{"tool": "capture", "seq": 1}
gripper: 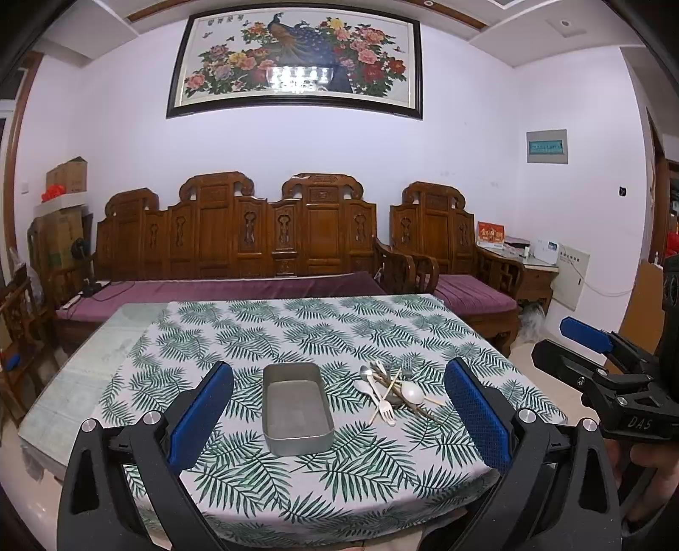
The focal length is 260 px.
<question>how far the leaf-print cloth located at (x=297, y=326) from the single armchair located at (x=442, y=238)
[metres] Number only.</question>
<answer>1.38</answer>
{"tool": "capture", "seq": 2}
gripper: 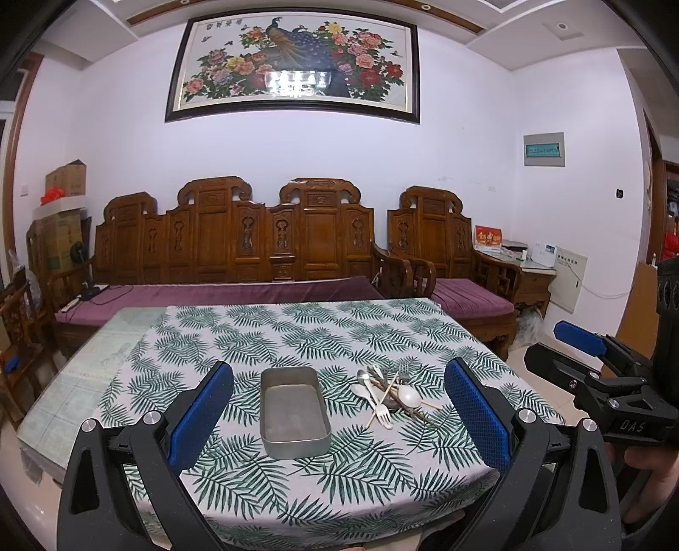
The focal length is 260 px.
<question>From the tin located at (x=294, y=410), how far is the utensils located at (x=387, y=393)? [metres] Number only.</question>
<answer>0.21</answer>
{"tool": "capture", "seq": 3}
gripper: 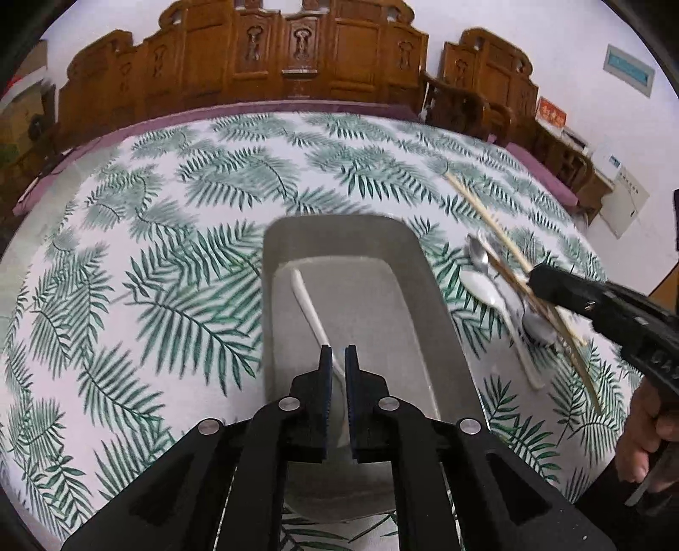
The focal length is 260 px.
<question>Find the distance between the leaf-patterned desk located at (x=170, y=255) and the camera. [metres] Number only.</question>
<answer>0.23</answer>
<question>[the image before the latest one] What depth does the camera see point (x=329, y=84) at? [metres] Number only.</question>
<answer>1.37</answer>
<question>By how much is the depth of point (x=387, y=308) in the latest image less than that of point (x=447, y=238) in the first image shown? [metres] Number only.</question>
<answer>1.55</answer>
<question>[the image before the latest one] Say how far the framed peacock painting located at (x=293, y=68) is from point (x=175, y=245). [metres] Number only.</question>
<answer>1.45</answer>
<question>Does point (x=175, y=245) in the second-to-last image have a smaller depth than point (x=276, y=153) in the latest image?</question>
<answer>no</answer>
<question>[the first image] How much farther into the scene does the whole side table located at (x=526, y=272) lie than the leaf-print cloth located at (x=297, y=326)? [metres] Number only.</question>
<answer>0.48</answer>
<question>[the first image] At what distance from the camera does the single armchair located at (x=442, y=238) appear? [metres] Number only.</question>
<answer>1.77</answer>
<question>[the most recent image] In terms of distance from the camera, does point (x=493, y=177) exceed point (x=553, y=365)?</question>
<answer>yes</answer>
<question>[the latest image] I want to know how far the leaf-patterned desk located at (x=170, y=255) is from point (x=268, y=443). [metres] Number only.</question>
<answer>0.25</answer>
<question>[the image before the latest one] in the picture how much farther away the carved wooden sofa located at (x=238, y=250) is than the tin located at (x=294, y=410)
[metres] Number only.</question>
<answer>1.06</answer>
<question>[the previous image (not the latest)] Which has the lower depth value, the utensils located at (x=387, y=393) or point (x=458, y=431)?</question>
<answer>point (x=458, y=431)</answer>
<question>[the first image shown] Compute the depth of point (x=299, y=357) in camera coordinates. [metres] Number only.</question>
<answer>0.67</answer>
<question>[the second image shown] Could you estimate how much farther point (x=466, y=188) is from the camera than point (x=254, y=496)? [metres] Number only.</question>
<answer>1.48</answer>
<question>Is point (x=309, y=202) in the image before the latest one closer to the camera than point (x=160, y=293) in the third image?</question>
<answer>no</answer>
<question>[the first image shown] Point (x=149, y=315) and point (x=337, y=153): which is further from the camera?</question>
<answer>point (x=337, y=153)</answer>
